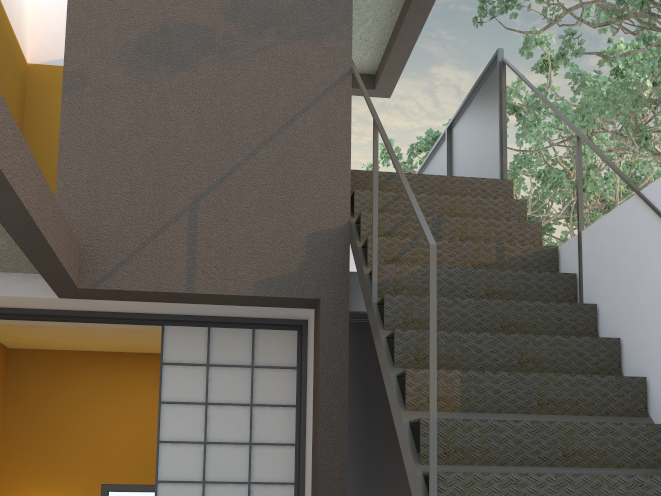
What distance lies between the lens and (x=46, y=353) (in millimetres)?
8381

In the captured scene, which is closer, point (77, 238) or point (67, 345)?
point (77, 238)

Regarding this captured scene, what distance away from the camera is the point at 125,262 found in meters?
5.21

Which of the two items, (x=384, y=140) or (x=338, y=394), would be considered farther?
(x=338, y=394)

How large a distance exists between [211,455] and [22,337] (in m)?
2.85

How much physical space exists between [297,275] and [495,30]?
15.1m

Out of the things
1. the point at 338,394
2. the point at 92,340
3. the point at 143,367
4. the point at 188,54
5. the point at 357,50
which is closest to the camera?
the point at 338,394

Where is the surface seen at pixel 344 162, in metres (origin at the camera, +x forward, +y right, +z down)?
(5.56, 0.09, -0.52)

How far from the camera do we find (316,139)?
5573 millimetres

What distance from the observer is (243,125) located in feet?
18.2

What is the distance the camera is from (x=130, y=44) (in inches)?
219

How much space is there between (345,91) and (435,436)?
3.00m

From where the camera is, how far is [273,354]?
597cm

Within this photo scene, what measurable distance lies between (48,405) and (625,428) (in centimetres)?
613

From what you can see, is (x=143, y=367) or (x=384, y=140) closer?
(x=384, y=140)

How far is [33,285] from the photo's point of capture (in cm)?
541

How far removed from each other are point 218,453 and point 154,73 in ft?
7.98

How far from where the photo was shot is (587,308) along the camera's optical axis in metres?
4.50

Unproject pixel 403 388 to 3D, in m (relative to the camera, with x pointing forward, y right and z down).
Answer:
(3.98, 0.33, 0.64)

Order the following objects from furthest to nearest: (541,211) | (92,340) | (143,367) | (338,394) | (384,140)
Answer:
(541,211), (143,367), (92,340), (338,394), (384,140)

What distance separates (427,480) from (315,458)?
6.13 ft

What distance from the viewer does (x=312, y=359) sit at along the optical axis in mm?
5579

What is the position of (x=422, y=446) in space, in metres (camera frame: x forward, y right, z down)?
(3.44, 0.37, 0.79)
